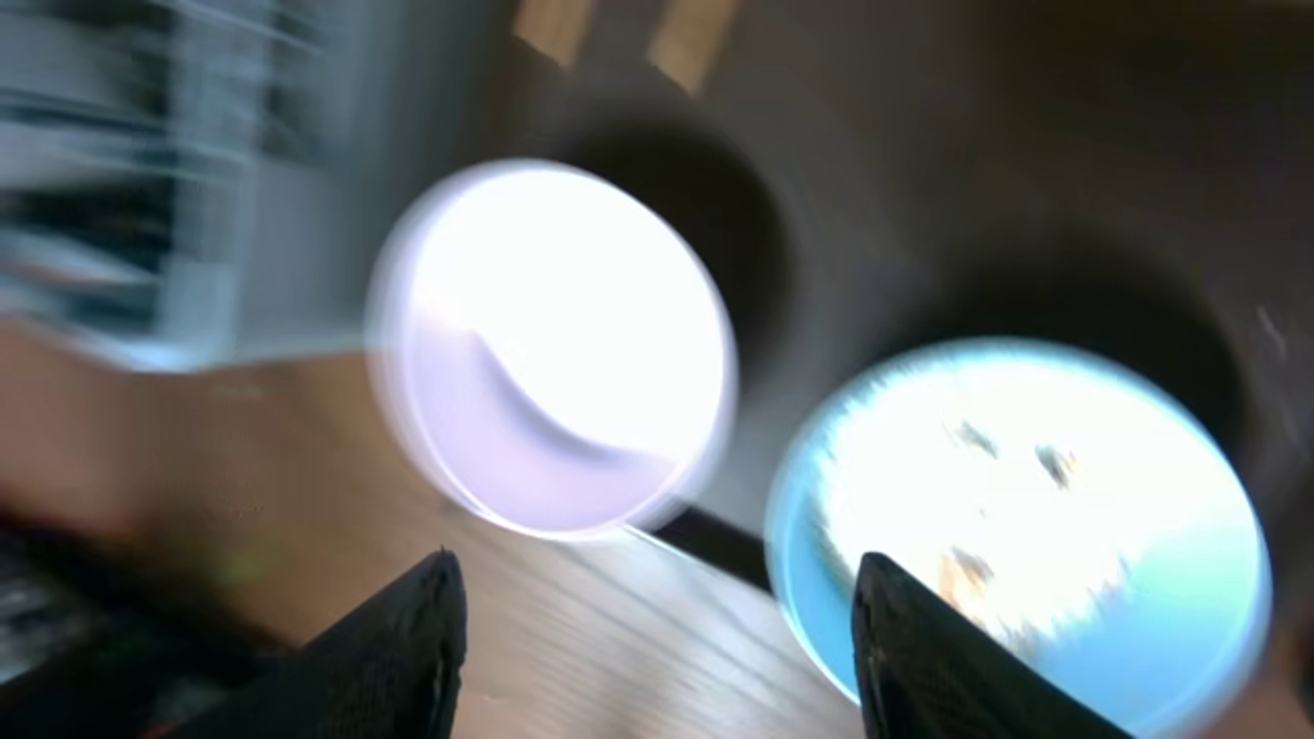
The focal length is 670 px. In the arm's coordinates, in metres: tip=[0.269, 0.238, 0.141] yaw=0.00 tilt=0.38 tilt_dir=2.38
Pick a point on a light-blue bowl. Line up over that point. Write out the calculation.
Light-blue bowl: pixel (1156, 666)
Going straight down, the gripper lands at: (771, 395)
Gap right in the picture ≈ 0.115 m
Gap up in the picture ≈ -0.065 m
Picture right, in the arm's axes = (cos(yaw), sin(yaw)) = (cos(0.00), sin(0.00)) = (1.000, 0.000)
Picture up, in the arm's axes = (-sin(yaw), cos(yaw)) = (0.000, 1.000)
Move = gap right × picture right + gap up × picture up = 0.115 × (1.000, 0.000) + (-0.065) × (0.000, 1.000) = (0.115, -0.065) m
New position = tip + move = (0.269, 0.238) + (0.115, -0.065) = (0.384, 0.173) m
Length of the move = √(0.115² + (-0.065)²) = 0.132 m
Lined up before moving (within 0.02 m)? 0.132 ≥ 0.02, so no
